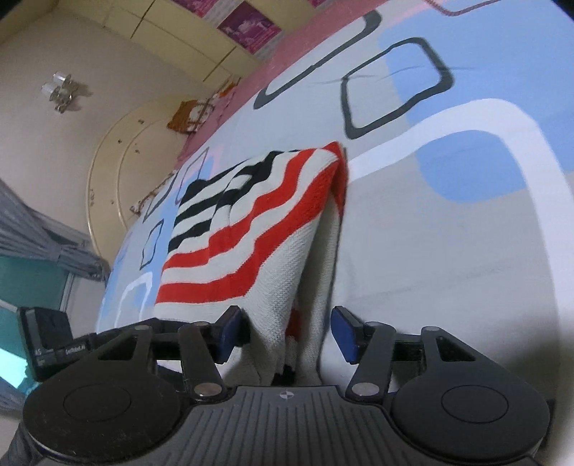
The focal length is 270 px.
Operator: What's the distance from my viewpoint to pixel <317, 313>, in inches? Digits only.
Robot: 6.5
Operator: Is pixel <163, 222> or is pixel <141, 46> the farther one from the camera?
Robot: pixel <141, 46>
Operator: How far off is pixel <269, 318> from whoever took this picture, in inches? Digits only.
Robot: 5.6
